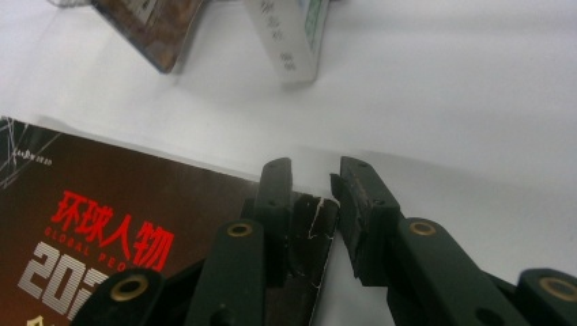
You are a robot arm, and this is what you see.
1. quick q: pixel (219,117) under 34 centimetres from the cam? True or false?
true
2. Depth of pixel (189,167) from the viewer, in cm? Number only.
12.5
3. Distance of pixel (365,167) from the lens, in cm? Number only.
9.0
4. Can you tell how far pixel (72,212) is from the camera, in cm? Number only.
15.1
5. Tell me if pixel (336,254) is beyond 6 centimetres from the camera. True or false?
true
